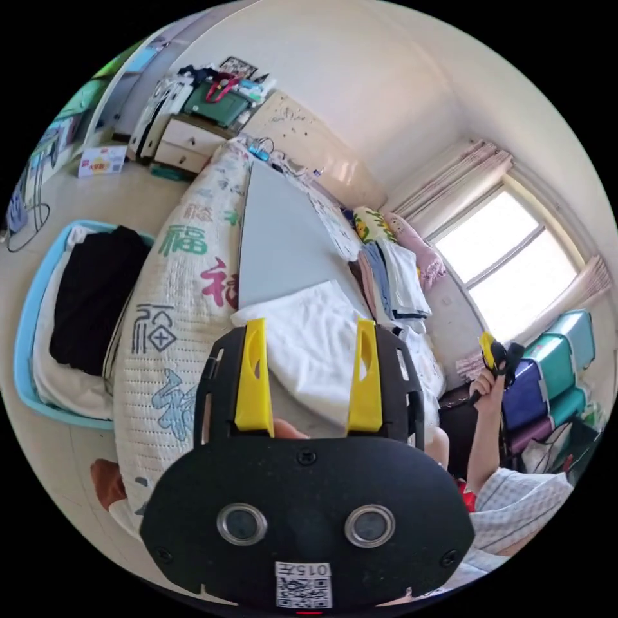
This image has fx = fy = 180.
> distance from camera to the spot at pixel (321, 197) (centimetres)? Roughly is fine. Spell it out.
one hundred ninety-four centimetres
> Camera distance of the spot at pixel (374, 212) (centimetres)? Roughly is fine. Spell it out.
two hundred twelve centimetres
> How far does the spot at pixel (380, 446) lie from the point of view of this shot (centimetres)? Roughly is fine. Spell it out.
five centimetres
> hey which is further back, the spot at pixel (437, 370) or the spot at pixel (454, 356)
the spot at pixel (454, 356)
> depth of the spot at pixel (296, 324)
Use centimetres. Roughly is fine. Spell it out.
forty-three centimetres
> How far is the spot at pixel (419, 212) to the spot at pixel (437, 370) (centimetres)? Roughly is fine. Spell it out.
two hundred thirty centimetres
